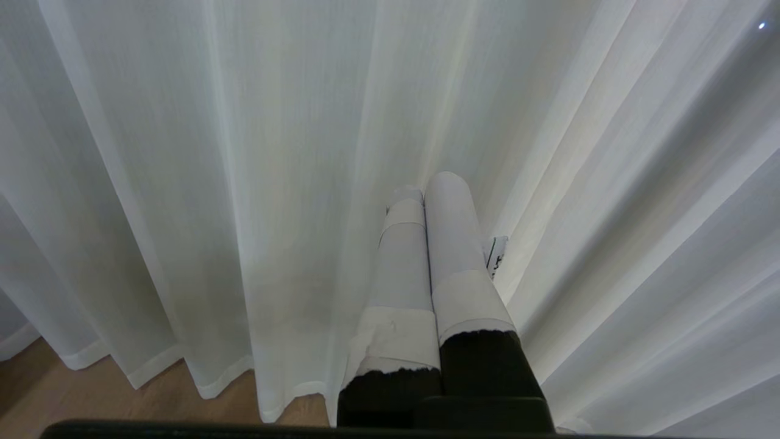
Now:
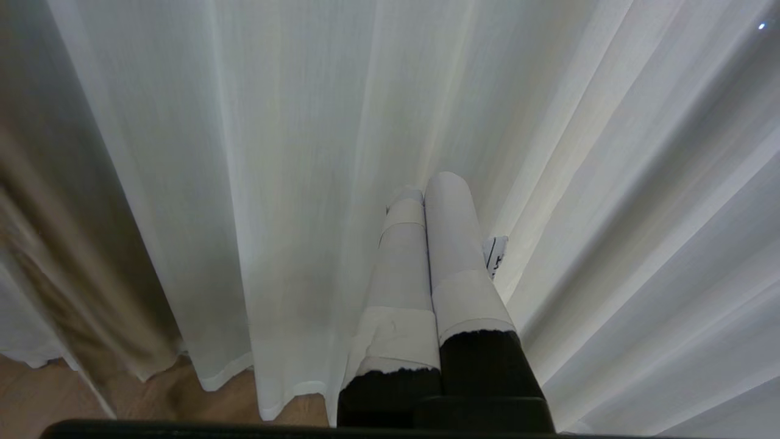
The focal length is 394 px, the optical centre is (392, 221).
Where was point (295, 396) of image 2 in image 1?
[295, 397]
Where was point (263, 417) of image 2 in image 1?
[264, 419]
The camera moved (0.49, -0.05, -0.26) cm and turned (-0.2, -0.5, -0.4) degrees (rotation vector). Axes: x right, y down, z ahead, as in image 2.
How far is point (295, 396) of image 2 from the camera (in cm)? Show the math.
In image 1: (295, 397)
Lens distortion: small
Without the rotation = (295, 397) rotated by (0.2, 0.5, 0.4) degrees = (298, 394)
Disparity in x = 298 - 295 = 3 px, too small to triangulate
Estimated depth ~ 97.8 cm
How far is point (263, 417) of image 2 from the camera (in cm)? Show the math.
In image 1: (264, 419)
Lens distortion: small
Without the rotation = (264, 419) rotated by (0.2, 0.5, 0.4) degrees = (267, 416)
Disparity in x = 267 - 263 = 4 px, too small to triangulate
Estimated depth ~ 91.8 cm
